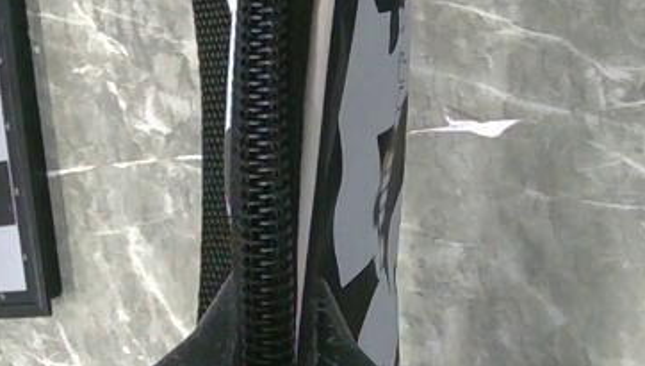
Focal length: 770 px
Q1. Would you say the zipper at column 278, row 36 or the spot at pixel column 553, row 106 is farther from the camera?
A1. The spot at pixel column 553, row 106.

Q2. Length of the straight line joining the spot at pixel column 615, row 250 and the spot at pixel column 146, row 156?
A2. About 234 millimeters.

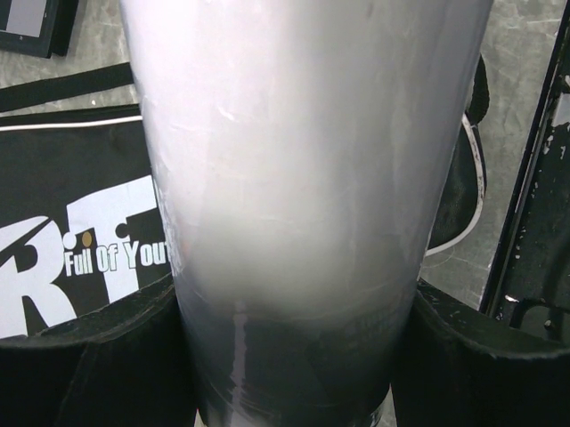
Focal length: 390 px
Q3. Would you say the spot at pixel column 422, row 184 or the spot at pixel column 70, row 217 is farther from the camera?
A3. The spot at pixel column 70, row 217.

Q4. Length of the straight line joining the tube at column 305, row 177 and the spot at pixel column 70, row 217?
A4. About 307 millimeters.

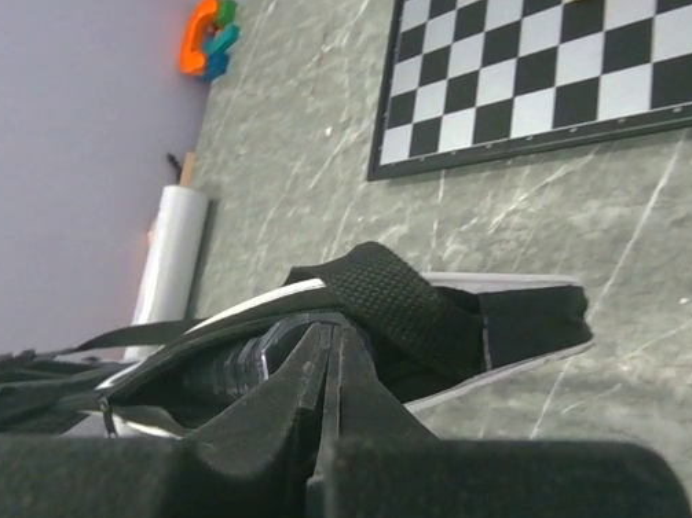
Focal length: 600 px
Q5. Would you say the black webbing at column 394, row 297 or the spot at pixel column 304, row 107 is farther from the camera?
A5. The spot at pixel column 304, row 107.

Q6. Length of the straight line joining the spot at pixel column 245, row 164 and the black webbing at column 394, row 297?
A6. About 682 millimeters.

